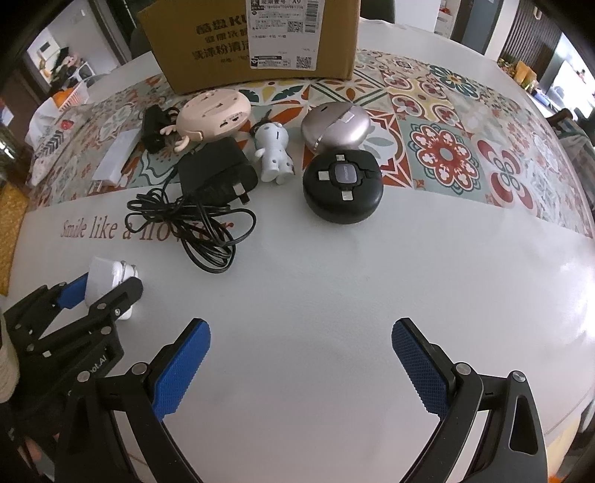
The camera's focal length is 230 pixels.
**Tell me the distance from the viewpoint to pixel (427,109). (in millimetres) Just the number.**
194

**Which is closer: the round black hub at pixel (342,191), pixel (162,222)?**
round black hub at pixel (342,191)

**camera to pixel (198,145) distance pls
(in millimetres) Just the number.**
185

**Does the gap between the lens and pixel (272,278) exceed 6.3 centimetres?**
yes

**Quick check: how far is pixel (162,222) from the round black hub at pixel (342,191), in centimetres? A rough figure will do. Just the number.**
14

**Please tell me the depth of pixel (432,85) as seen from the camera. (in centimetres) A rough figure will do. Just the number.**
21

